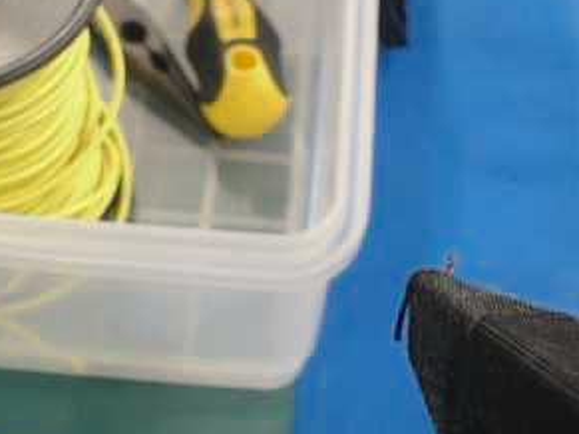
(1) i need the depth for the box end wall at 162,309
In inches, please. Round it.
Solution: Approx. 11 inches
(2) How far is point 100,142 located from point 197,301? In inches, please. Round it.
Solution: Approx. 3 inches
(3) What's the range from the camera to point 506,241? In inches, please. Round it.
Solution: Approx. 14 inches
